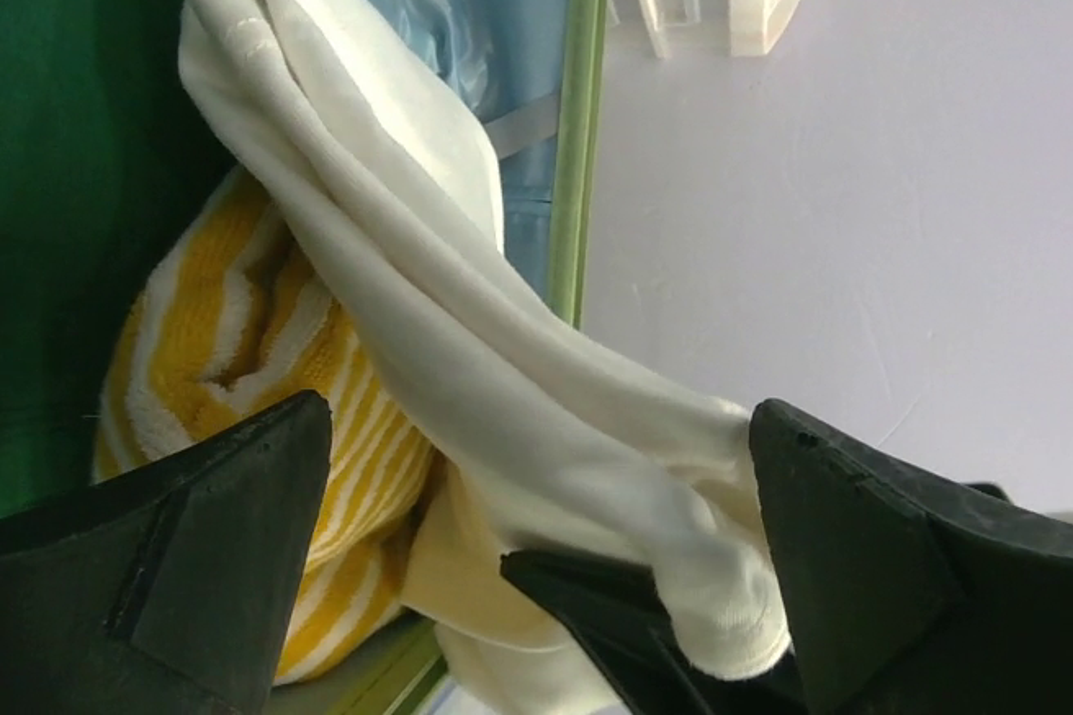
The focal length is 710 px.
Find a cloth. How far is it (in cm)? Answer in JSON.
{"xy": [239, 337], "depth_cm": 15.0}
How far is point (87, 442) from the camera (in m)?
0.15
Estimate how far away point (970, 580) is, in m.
0.07
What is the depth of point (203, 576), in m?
0.09
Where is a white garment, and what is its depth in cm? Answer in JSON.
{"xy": [581, 440], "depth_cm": 13.8}
